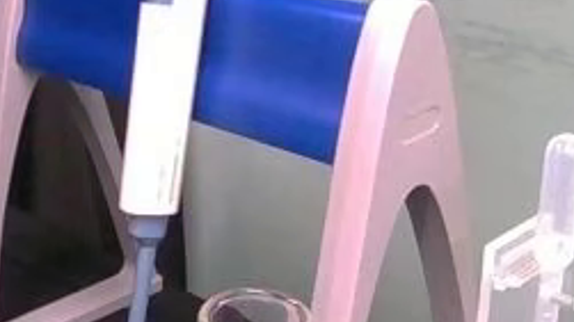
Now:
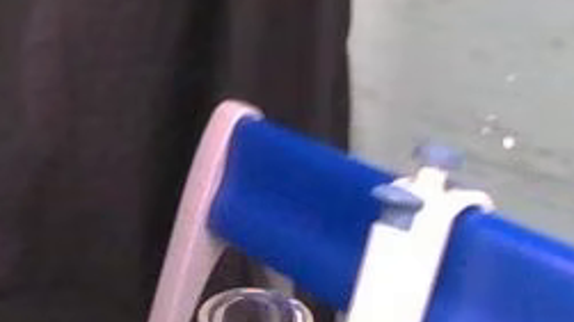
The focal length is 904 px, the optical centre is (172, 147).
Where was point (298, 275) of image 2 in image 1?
[98, 81]
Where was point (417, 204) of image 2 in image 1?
out of view
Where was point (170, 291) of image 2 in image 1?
out of view
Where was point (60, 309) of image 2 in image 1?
out of view
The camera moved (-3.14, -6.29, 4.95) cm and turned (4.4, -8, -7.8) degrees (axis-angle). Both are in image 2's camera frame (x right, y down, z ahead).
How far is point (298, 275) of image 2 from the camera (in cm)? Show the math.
In image 1: (98, 81)
Lens distortion: small
Without the rotation = (98, 81) rotated by (-4.4, 8, 7.8) degrees = (229, 150)
Shift in y = 150 - 275 = -125 px
Pixels from centre = 150 - 147 = 3 px
Depth = (focal length · move down - pixels from centre · move ahead) / shift = (904 · (-6.29) - 3 · 4.95) / (-125) = (-5686.16 - 14.85) / (-125) = -5701.01 / (-125) = 45.6 cm
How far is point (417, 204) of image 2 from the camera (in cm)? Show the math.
In image 1: out of view, so can't triangulate
Depth by eye ≈ 35.9 cm
